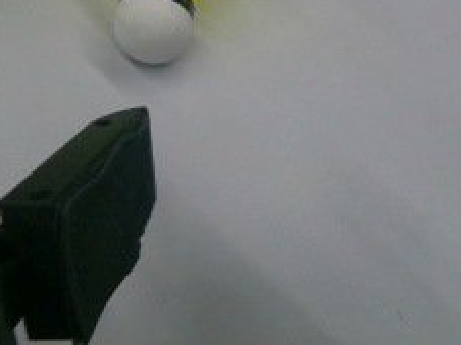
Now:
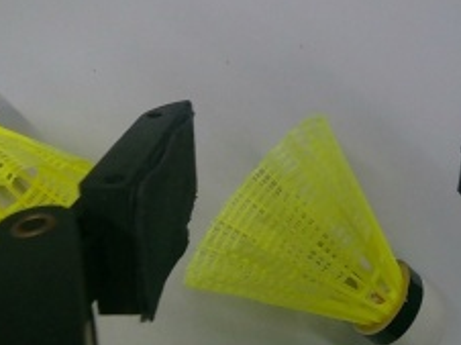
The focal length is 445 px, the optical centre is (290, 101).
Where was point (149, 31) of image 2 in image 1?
out of view
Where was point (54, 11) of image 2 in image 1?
out of view
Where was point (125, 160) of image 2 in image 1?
on the gripper
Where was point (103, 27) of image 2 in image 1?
out of view
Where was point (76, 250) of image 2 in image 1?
on the gripper
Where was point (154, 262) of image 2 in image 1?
on the gripper
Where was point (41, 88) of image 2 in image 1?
out of view
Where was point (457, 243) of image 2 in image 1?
out of view
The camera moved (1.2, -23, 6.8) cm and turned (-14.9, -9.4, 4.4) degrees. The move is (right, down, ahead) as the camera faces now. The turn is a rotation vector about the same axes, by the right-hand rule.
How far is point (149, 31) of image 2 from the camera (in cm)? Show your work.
Same point in image 1: out of view, so can't triangulate
Estimated depth ≈ 19.7 cm
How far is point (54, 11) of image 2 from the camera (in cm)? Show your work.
Same point in image 1: out of view, so can't triangulate
Estimated depth ≈ 19.4 cm
